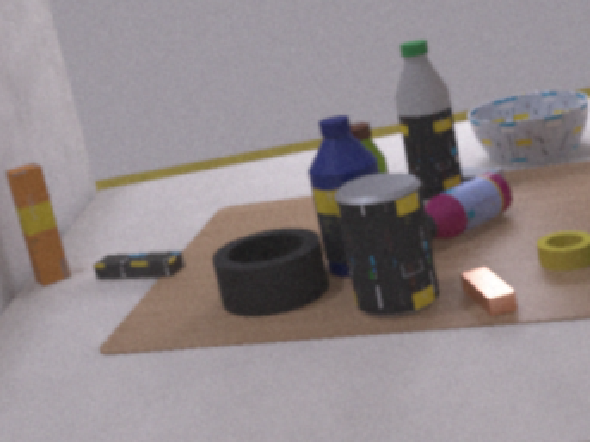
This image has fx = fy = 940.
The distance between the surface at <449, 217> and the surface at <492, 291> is 17 centimeters.
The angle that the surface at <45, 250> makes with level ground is 90 deg.
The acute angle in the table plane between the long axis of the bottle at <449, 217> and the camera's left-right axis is 40 deg.
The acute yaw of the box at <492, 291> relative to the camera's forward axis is 8 deg.
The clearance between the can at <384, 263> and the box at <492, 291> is 2 centimeters.
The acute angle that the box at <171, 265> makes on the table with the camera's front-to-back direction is 65 deg.
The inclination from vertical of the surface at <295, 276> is 0 deg.
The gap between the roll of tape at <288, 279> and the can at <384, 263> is 4 centimeters.
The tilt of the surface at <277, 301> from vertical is 0 deg.
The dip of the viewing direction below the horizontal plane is 17 deg.
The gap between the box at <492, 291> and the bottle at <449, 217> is 10 centimeters.
